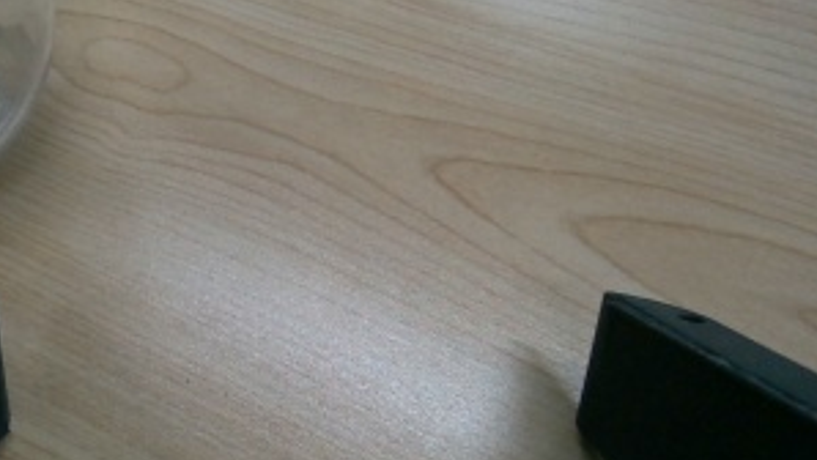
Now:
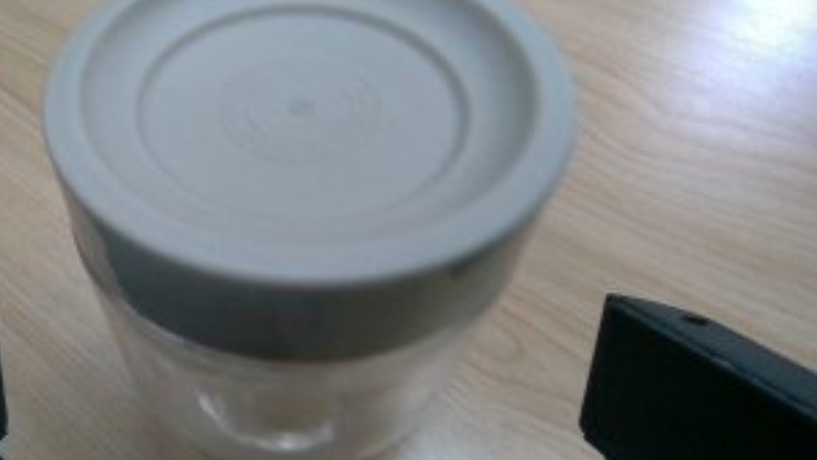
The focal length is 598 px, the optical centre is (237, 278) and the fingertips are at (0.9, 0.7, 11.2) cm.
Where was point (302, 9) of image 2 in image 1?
out of view
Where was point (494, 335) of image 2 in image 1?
[155, 64]
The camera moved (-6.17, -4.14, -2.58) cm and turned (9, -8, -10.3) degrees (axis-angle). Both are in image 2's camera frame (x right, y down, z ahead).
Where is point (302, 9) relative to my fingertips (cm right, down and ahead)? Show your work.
Same point in image 1: out of view, so can't triangulate
Estimated depth ≈ 11.6 cm
Right of the camera = (x - centre x) · depth / focal length = (302 - 237) · 11.6 / 598 = 1.3 cm
Down from the camera = (y - centre y) · depth / focal length = (9 - 278) · 11.6 / 598 = -5.2 cm
From the fingertips = (right, down, depth) - fingertips = (1.3, -5.2, 11.6) - (0.9, 0.7, 11.2) = (0.4, -5.9, 0.4) cm
Between the fingers? no
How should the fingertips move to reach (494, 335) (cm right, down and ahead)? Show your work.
Same point in image 1: (155, 64)
Lens distortion: small
Corrected for the turn = (155, 64) rotated by (-9, 8, 10.3) degrees = (270, 162)
Parallax in x = 270 - 494 = -224 px
Pixels from centre = 270 - 237 = 33 px
Depth = (focal length · move right - pixels from centre · move ahead) / parallax = (598 · (-6.17) - 33 · (-2.58)) / (-224) = (-3689.66 - (-85.14)) / (-224) = -3604.52 / (-224) = 16.1 cm
Right of the camera = (x - centre x) · depth / focal length = (494 - 237) · 16.1 / 598 = 6.9 cm
Down from the camera = (y - centre y) · depth / focal length = (335 - 278) · 16.1 / 598 = 1.5 cm
From the fingertips = (right, down, depth) - fingertips = (6.9, 1.5, 16.1) - (0.9, 0.7, 11.2) = (6.0, 0.8, 4.9) cm
Between the fingers? no
